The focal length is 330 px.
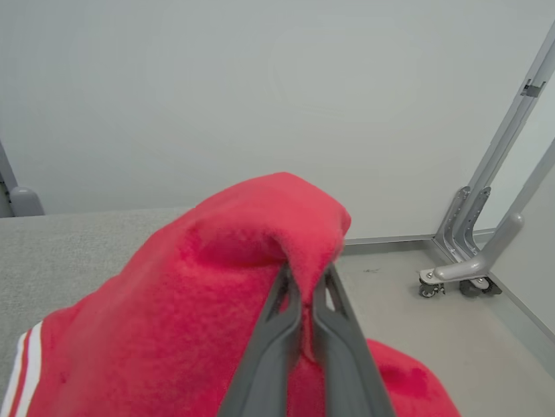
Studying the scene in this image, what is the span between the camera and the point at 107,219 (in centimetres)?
37.3

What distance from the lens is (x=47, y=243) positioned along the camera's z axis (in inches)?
12.77

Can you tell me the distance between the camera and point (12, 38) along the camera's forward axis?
1.415ft

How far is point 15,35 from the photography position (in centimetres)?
43.0

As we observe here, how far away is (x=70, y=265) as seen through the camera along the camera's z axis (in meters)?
0.297

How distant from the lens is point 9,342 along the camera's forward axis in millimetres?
225

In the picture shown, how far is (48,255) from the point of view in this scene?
30.8 cm

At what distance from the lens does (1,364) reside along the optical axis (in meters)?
0.211
